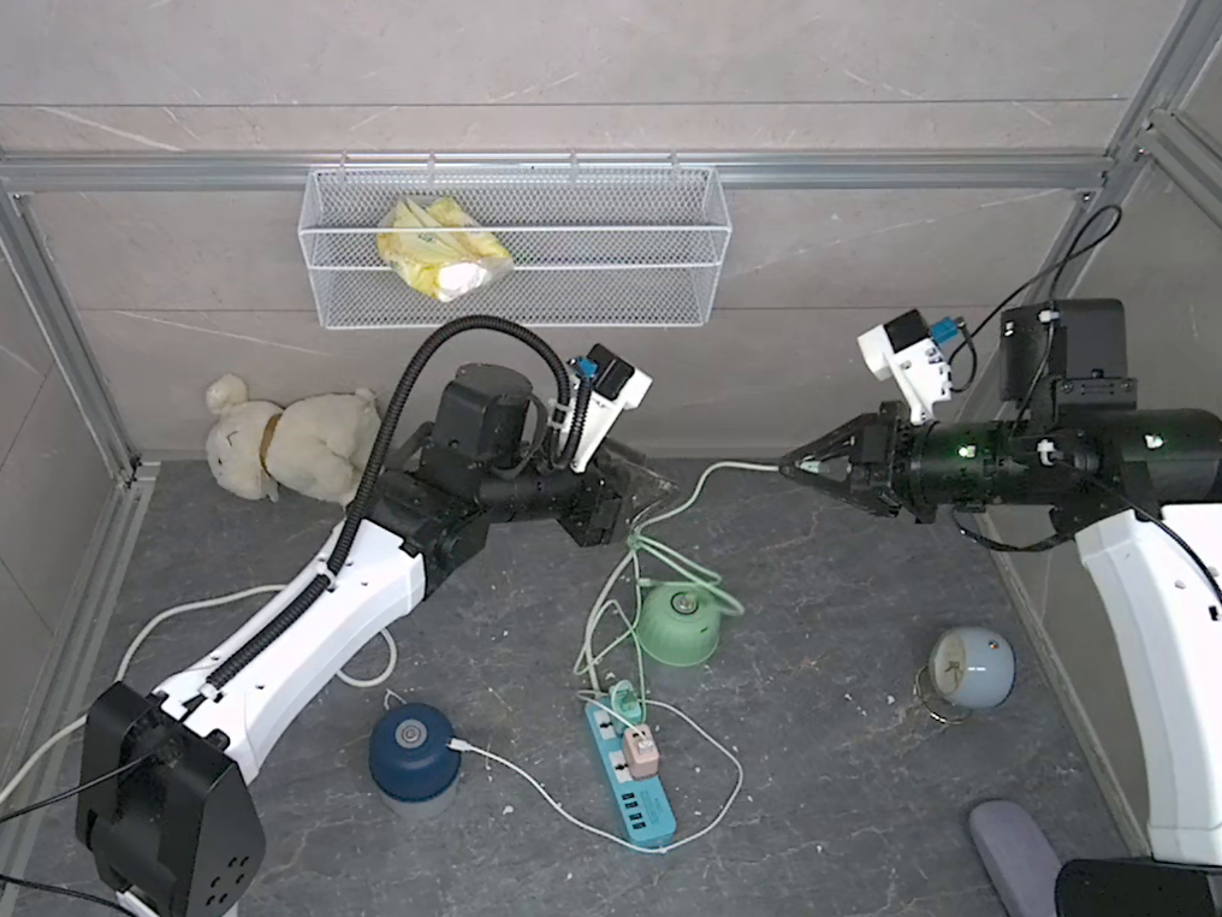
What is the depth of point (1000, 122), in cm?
91.8
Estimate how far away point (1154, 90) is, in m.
0.872
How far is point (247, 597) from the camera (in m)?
1.084
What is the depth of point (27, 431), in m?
1.036
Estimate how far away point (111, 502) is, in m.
1.258
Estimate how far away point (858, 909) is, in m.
0.848
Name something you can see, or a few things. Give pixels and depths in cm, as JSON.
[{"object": "thin white USB cable", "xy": [734, 758], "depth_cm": 93.9}, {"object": "teal power strip", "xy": [645, 815], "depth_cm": 87.6}, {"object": "yellow crumpled bag", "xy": [434, 244], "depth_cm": 86.6}, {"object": "white wire mesh basket", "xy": [571, 258], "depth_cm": 90.6}]
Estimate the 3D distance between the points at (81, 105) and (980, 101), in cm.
92.0
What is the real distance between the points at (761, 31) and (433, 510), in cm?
60.6
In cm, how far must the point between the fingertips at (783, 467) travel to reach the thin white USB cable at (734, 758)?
38.5
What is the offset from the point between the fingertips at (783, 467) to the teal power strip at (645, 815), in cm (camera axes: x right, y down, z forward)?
-7.8, 33.4, 18.4
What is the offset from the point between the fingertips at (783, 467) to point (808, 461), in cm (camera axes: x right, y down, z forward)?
1.4, -0.4, -1.6
